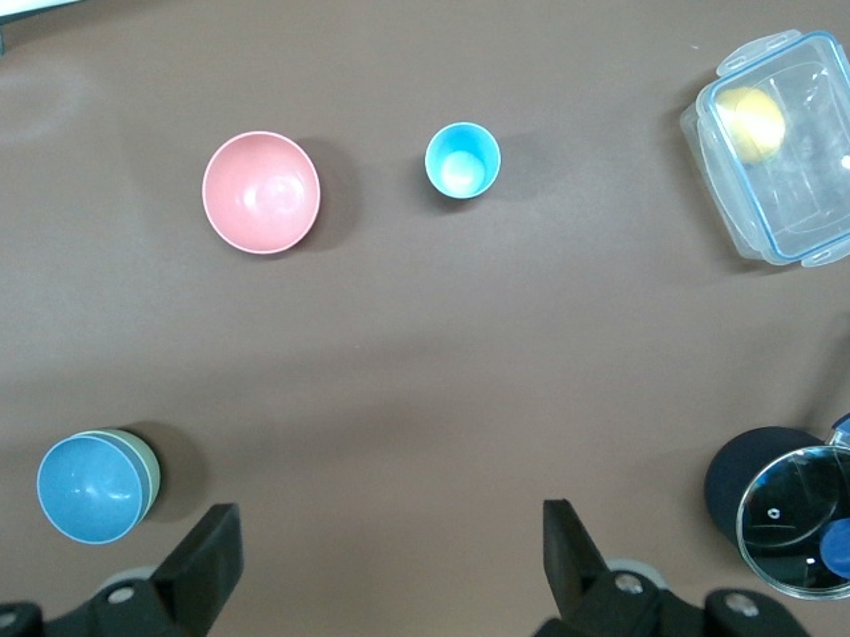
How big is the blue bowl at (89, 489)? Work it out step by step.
Physical size ≈ 13.7 cm
Opposite edges: (50, 450), (129, 529)
Size in pixels = sqrt((129 - 50)^2 + (529 - 450)^2) = 112 px
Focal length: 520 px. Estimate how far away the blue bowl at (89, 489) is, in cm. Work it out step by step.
Depth = focal length * physical size / size in pixels = 520 * 13.7 / 112 = 63.6 cm
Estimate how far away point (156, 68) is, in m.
0.615
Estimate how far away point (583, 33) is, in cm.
57.7
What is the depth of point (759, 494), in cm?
55.4
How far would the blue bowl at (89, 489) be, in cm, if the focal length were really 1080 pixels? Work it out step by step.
Depth = focal length * physical size / size in pixels = 1080 * 13.7 / 112 = 132.1 cm
